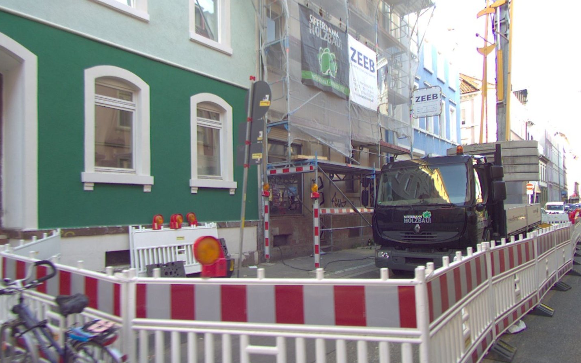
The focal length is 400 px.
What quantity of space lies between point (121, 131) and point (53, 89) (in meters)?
2.03

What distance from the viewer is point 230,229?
373 inches

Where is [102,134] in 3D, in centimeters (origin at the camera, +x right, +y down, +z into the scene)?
(-386, -94, 802)

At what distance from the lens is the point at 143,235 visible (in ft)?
24.0

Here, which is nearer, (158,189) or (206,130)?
(158,189)

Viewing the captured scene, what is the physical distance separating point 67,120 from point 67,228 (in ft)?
5.75

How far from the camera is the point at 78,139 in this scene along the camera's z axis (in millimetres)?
6686

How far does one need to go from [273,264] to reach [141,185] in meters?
3.89

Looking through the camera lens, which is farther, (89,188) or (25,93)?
(89,188)

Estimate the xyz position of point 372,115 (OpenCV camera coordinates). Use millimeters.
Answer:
(3169, -2457, 16005)

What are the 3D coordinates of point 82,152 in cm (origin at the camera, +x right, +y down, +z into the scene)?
(-359, -48, 669)

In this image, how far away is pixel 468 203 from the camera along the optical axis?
25.6ft

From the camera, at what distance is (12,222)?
20.7 feet

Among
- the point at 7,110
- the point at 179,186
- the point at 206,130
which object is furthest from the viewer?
the point at 206,130

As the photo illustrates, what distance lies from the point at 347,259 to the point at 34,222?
757 cm

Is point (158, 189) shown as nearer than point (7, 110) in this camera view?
No

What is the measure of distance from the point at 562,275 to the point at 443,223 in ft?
9.29

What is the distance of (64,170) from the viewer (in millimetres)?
6440

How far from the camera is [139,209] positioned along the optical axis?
297 inches

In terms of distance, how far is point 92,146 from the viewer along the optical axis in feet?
22.6

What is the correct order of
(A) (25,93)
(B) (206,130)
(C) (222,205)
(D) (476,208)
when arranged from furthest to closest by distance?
(B) (206,130) > (C) (222,205) > (D) (476,208) > (A) (25,93)

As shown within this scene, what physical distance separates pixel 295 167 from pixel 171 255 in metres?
3.52

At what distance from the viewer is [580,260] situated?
1079cm
